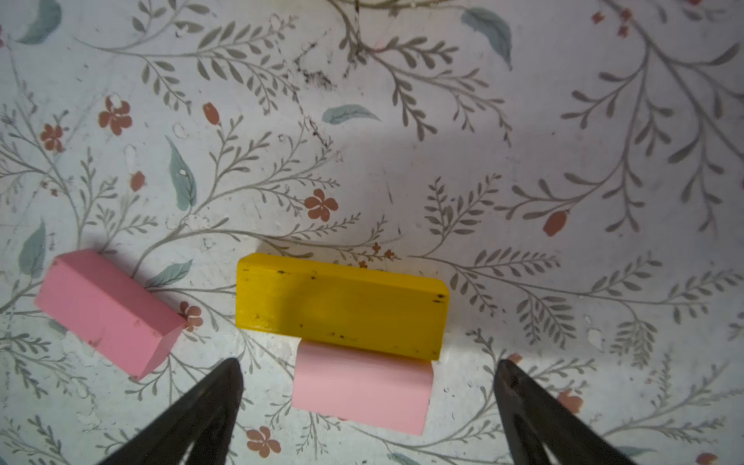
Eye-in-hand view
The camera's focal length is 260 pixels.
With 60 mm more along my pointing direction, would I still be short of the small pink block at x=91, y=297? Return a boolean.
false
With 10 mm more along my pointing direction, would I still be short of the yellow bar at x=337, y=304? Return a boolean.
true
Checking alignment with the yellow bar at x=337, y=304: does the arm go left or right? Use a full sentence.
To line up with the yellow bar at x=337, y=304, the gripper must shift left.
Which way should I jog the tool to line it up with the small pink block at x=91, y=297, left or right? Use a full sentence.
With respect to the fingers, the small pink block at x=91, y=297 is located on the left.
